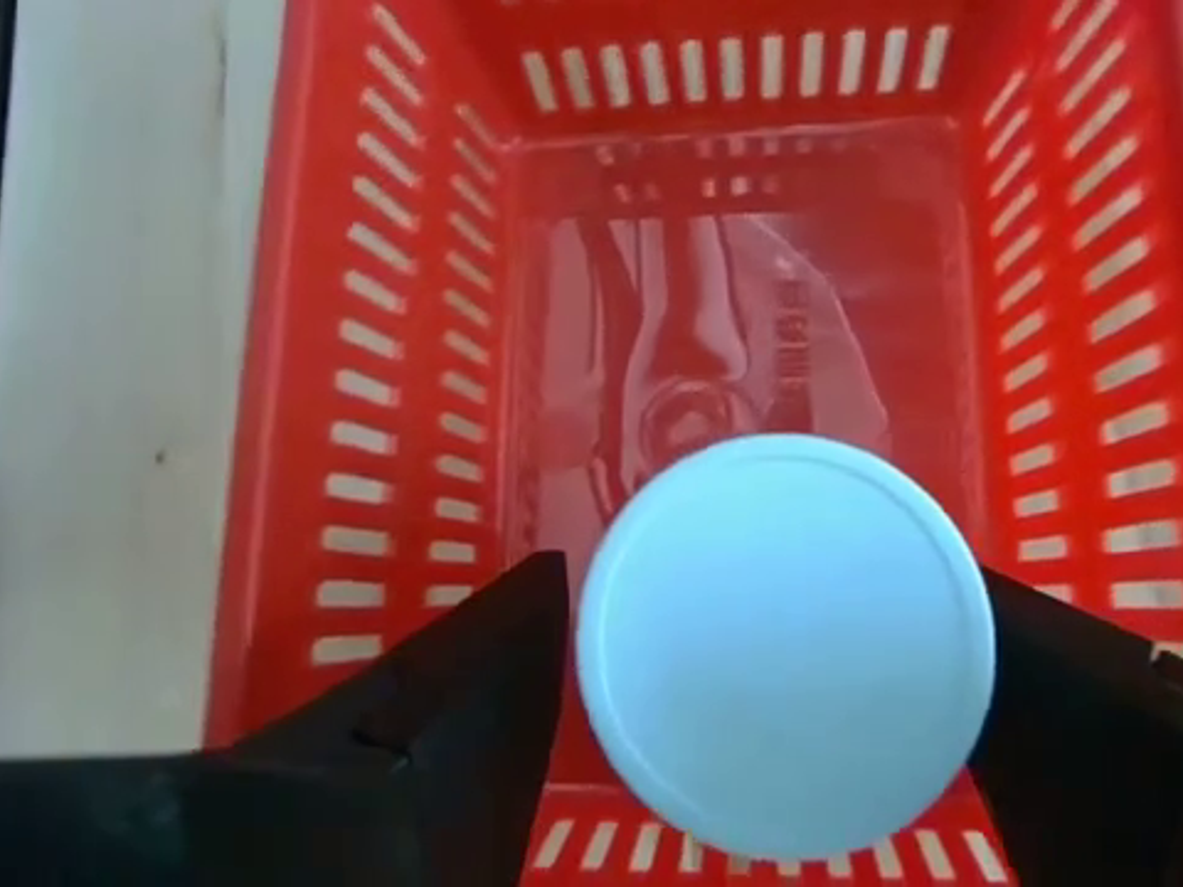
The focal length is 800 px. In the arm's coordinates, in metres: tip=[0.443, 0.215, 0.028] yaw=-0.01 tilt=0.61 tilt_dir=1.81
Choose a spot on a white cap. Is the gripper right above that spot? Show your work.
White cap: pixel (784, 644)
Going straight down, the gripper lands at: (759, 581)
Error right in the picture ≈ 0.005 m
Error up in the picture ≈ -0.008 m
Picture right, in the arm's axes = (cos(yaw), sin(yaw)) = (cos(-0.01), sin(-0.01)) = (1.000, -0.010)
Picture up, in the arm's axes = (-sin(yaw), cos(yaw)) = (0.010, 1.000)
Move = error right · picture right + error up · picture up = 0.005 · (1.000, -0.010) + (-0.008) · (0.010, 1.000) = (0.005, -0.008) m
Target = tip + move = (0.443, 0.215) + (0.005, -0.008) = (0.448, 0.207) m
Length of the move = √(0.005² + (-0.008)²) = 0.009 m
Lined up (within 0.02 m)? 0.009 < 0.02, so yes
